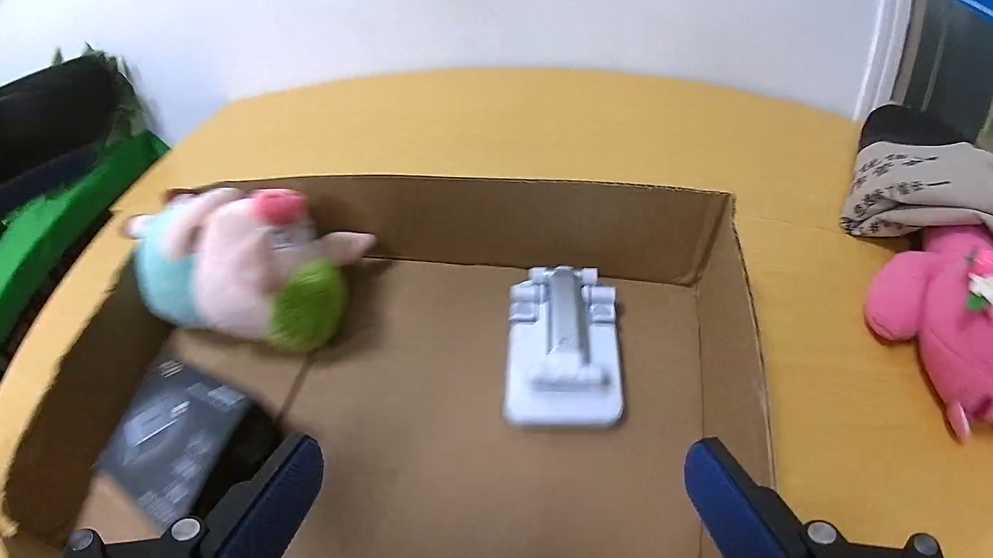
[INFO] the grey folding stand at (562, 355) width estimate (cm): 7
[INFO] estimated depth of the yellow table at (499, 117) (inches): 20
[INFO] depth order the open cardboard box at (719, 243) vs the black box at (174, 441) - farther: open cardboard box
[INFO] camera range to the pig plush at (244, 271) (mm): 222
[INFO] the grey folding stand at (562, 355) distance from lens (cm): 24
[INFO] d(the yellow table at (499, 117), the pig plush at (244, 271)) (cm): 40
